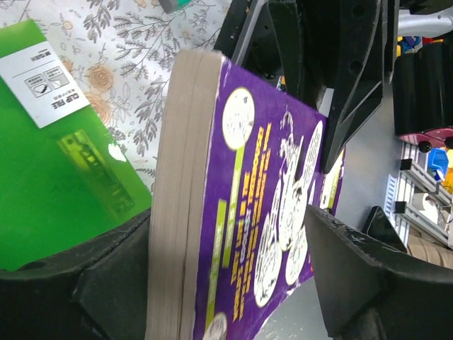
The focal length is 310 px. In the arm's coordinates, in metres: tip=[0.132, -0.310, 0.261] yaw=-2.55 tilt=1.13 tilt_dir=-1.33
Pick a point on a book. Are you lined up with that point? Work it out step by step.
Book: at (239, 183)
Spot straight below the gripper: (235, 211)
Offset right in the picture ≈ -0.011 m
Offset up in the picture ≈ 0.011 m
Picture right, in the arm's axes = (cos(yaw), sin(yaw)) = (cos(-2.55), sin(-2.55)) = (-0.830, -0.558)
Picture up, in the arm's axes = (-sin(yaw), cos(yaw)) = (0.558, -0.830)
Move = offset right × picture right + offset up × picture up = -0.011 × (-0.830, -0.558) + 0.011 × (0.558, -0.830) = (0.015, -0.003) m
New position = tip + move = (0.132, -0.310) + (0.015, -0.003) = (0.147, -0.313) m
Length of the move = √(0.015² + (-0.003)²) = 0.015 m
Lined up (within 0.02 m)? 0.015 < 0.02, so yes
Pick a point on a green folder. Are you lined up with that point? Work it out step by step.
Green folder: at (39, 187)
Spot straight below the gripper: (235, 211)
Offset right in the picture ≈ -0.072 m
Offset up in the picture ≈ 0.025 m
Picture right, in the arm's axes = (cos(yaw), sin(yaw)) = (cos(-2.55), sin(-2.55)) = (-0.830, -0.558)
Picture up, in the arm's axes = (-sin(yaw), cos(yaw)) = (0.558, -0.830)
Move = offset right × picture right + offset up × picture up = -0.072 × (-0.830, -0.558) + 0.025 × (0.558, -0.830) = (0.074, 0.019) m
New position = tip + move = (0.132, -0.310) + (0.074, 0.019) = (0.206, -0.291) m
Length of the move = √(0.074² + 0.019²) = 0.076 m
Lined up (within 0.02 m)? 0.076 ≥ 0.02, so no
